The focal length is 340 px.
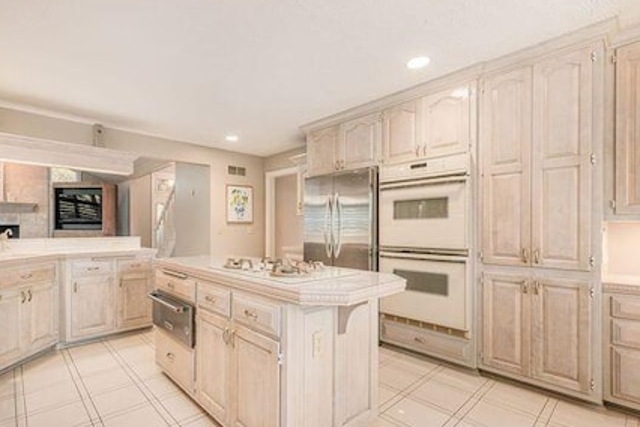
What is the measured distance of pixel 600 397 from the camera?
2.49 m

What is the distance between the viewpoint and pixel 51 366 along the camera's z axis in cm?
256

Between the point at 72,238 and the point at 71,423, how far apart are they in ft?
7.23

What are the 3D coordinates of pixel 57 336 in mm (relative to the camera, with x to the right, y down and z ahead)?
(-2572, 1199, 2895)

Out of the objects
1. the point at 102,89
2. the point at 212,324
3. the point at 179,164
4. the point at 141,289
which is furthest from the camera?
the point at 179,164

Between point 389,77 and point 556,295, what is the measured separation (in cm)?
212

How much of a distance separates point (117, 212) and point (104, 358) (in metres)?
1.75

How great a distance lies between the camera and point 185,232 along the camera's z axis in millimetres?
4552

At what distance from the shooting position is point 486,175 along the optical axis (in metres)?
2.98

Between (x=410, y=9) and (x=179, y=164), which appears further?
(x=179, y=164)

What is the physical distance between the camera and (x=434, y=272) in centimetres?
315

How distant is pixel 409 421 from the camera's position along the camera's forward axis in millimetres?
2178

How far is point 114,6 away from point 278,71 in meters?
1.30

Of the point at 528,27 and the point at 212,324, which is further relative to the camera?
the point at 528,27

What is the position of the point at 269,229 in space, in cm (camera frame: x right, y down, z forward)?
(-95, 30, 587)

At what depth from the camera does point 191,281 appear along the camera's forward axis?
2051 millimetres

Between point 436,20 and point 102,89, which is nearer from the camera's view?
point 436,20

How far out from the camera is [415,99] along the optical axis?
3.38m

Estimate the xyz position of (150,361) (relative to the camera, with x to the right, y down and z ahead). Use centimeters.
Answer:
(-153, 133, 277)

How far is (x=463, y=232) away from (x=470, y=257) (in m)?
0.22

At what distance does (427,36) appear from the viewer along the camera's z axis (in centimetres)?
254

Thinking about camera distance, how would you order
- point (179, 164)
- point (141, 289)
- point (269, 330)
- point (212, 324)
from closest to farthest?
point (269, 330) < point (212, 324) < point (141, 289) < point (179, 164)

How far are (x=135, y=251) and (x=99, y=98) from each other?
1.62m
